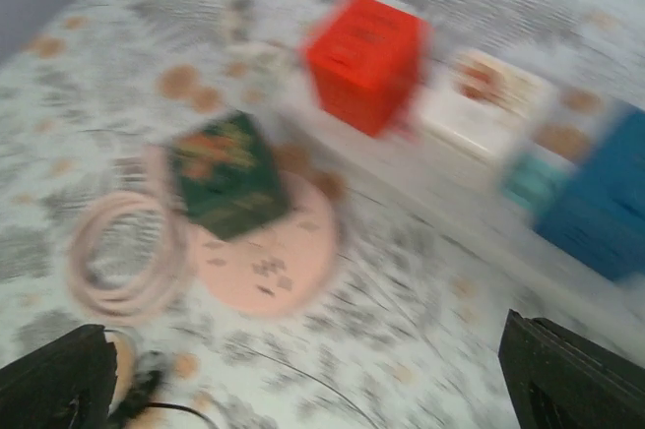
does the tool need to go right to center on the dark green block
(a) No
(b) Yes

a

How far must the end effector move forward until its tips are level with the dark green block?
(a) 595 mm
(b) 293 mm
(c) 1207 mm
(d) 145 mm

d

